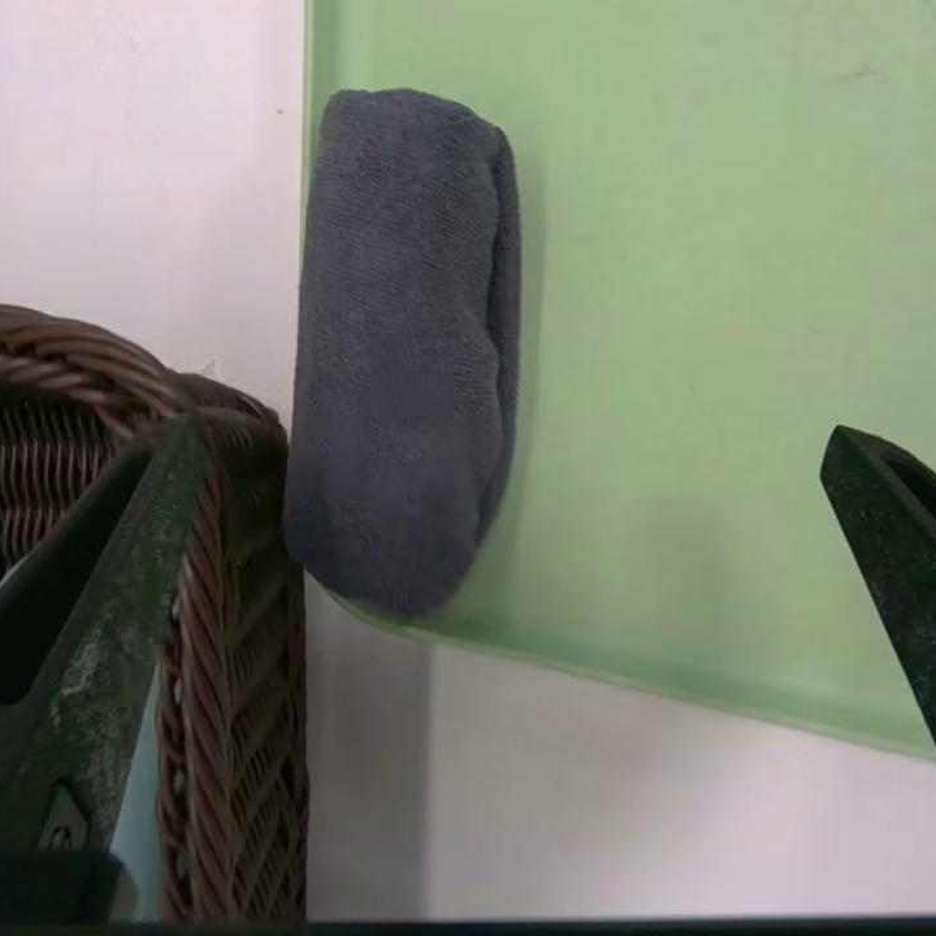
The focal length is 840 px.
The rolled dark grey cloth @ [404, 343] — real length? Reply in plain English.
Roughly 5.0 in.
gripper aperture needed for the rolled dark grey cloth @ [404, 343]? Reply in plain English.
2.3 in, roughly.
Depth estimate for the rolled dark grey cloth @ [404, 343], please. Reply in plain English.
Depth: 7.8 in.
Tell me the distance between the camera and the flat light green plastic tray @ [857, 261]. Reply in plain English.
Depth: 7.8 in.
